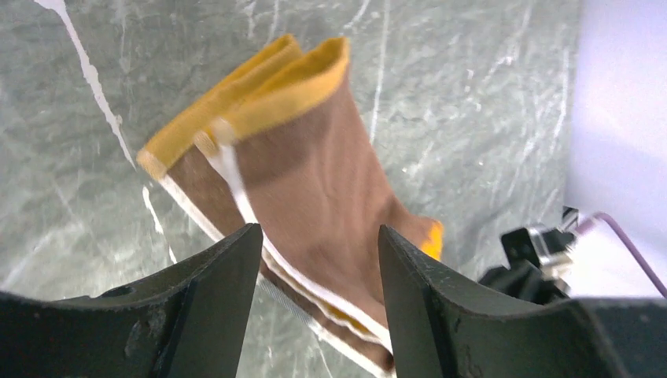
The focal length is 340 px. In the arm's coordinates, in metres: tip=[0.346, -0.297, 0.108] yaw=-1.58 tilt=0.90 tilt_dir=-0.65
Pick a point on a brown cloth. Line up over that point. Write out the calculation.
Brown cloth: pixel (281, 169)
Spot straight below the gripper: (250, 199)
Error right in the picture ≈ 0.020 m
Error up in the picture ≈ 0.017 m
Picture right, in the arm's axes = (cos(yaw), sin(yaw)) = (cos(-1.58), sin(-1.58)) = (-0.009, -1.000)
Picture up, in the arm's axes = (-sin(yaw), cos(yaw)) = (1.000, -0.009)
Move = error right × picture right + error up × picture up = 0.020 × (-0.009, -1.000) + 0.017 × (1.000, -0.009) = (0.017, -0.020) m
Goal = tip + move = (0.346, -0.297) + (0.017, -0.020) = (0.363, -0.317) m
Distance to move = √(0.017² + (-0.020)²) = 0.026 m
Lined up before the move (within 0.02 m)? 0.026 ≥ 0.02, so no
